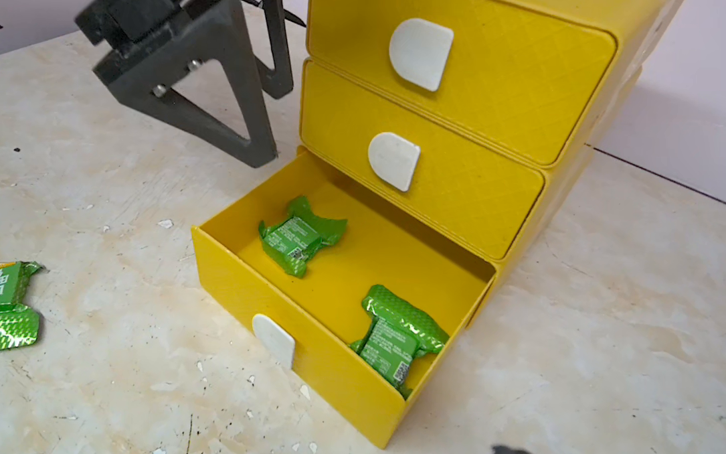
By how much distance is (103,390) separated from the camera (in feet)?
0.940

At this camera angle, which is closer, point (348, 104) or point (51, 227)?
point (348, 104)

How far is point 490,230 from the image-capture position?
1.046 feet

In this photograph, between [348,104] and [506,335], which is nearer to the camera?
[348,104]

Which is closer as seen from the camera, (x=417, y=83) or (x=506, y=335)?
(x=417, y=83)

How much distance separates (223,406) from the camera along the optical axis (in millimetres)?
301

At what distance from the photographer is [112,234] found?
1.251ft

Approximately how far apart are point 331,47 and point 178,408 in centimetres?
26.1

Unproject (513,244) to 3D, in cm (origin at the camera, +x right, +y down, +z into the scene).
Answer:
(9.3, 1.0, 31.6)

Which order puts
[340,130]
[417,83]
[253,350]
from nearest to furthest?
[417,83], [253,350], [340,130]

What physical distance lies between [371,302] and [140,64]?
0.792ft

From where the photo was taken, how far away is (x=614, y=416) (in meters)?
0.362

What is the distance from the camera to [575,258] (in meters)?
0.469

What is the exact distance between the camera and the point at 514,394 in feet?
1.174

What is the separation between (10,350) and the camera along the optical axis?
0.949 ft

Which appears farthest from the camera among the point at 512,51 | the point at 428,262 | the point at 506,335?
the point at 428,262

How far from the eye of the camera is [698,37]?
0.567 m

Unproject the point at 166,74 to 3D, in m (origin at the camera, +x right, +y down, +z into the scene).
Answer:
(-0.088, -0.064, 0.188)

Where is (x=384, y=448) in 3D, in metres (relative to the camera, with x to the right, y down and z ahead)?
(0.011, 0.136, 0.307)

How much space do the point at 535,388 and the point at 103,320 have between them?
332mm

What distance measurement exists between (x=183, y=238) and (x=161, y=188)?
73 millimetres

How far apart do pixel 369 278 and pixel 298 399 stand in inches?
4.81

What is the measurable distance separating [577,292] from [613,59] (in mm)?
250
